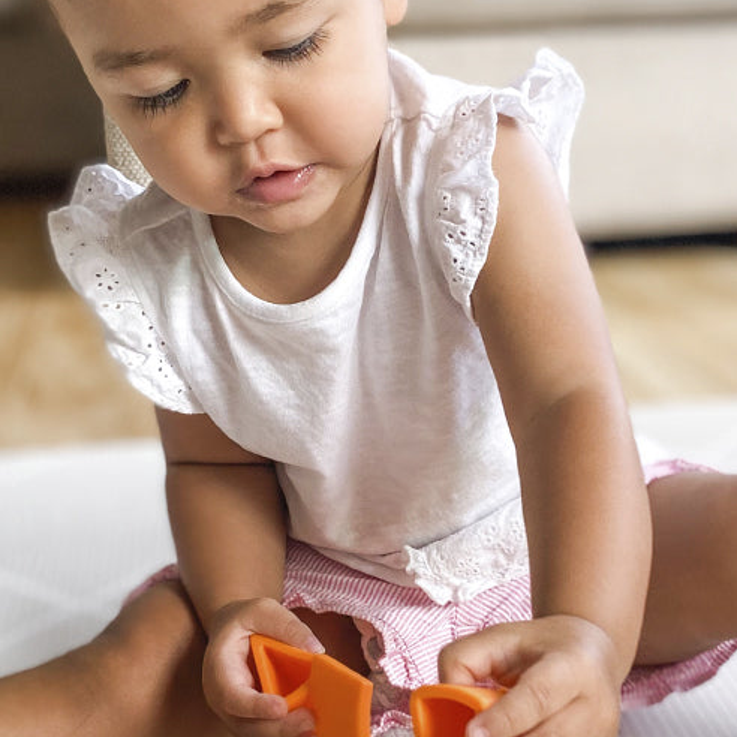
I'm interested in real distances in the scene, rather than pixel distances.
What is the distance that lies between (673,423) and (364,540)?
559mm

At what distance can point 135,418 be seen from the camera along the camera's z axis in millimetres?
1283

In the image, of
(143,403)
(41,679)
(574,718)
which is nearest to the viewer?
(574,718)

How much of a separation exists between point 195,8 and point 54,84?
1.84 metres

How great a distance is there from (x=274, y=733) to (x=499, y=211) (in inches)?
9.0

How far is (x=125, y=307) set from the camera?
0.67m

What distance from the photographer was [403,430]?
2.17 feet

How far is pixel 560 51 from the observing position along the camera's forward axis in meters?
1.75

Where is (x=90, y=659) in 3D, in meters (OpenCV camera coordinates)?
(-0.13, 0.13, 0.65)

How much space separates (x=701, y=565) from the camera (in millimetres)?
625

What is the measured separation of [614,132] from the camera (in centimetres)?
179

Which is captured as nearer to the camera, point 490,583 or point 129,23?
point 129,23

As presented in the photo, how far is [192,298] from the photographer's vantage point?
67 cm

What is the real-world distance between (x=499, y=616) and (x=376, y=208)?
0.20 meters

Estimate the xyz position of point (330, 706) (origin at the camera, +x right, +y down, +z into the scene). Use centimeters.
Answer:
(-1, 12, 50)

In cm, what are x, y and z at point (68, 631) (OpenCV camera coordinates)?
(-18, 15, 83)

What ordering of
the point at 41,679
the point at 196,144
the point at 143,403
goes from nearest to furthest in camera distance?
1. the point at 196,144
2. the point at 41,679
3. the point at 143,403

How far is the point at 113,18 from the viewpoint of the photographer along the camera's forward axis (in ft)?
1.75

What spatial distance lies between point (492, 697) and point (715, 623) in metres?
0.22

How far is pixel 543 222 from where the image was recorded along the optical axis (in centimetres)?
59

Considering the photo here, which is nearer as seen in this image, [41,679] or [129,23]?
[129,23]

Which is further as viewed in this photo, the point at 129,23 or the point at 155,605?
the point at 155,605

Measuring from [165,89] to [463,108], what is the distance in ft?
0.45
